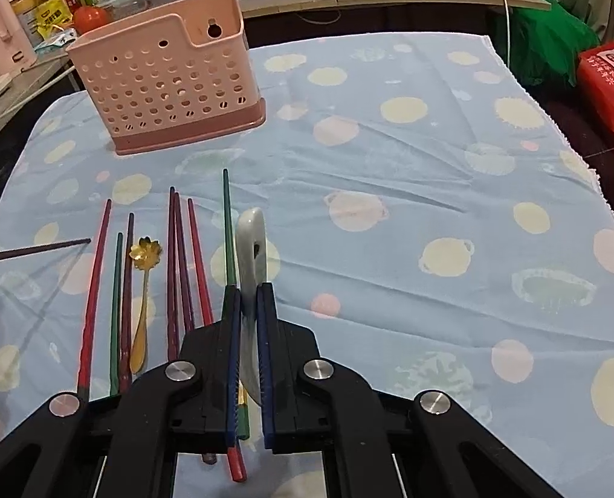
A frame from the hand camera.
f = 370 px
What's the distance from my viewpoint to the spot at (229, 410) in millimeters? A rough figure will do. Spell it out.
Sixty-seven millimetres.
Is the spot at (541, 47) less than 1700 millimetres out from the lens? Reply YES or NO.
YES.
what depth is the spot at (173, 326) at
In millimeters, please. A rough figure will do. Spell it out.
Two hundred forty-five millimetres.
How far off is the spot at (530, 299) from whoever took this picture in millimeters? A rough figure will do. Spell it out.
Two hundred twenty-five millimetres.
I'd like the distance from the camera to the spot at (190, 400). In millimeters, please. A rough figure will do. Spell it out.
Seventy millimetres.
